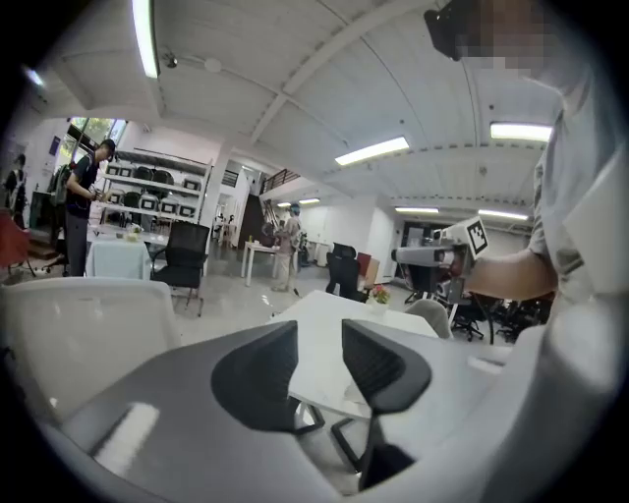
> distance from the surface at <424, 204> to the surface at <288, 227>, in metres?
3.77 m
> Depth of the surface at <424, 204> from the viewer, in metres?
3.55 m
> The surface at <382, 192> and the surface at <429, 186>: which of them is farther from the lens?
The surface at <382, 192>
